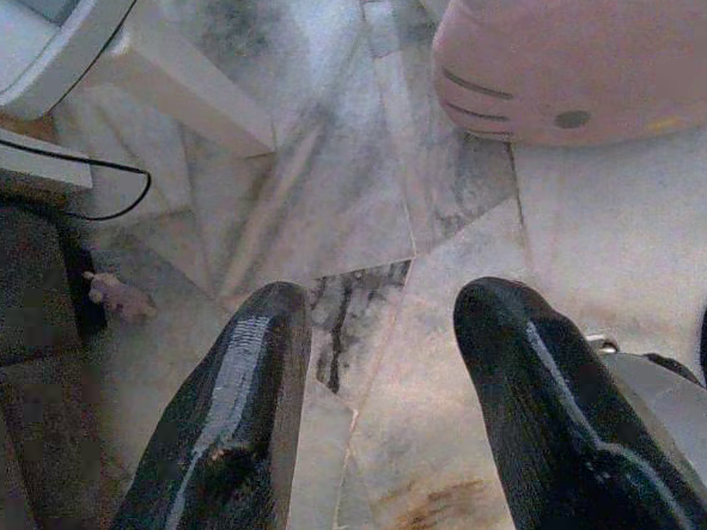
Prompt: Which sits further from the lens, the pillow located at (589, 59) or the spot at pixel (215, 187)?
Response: the spot at pixel (215, 187)

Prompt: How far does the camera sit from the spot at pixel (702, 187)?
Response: 59.3 cm

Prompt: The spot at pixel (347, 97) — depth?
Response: 67.4 cm

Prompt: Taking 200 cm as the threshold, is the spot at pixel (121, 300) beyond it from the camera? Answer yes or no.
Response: no

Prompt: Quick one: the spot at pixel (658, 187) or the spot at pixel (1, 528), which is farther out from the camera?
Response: the spot at pixel (658, 187)

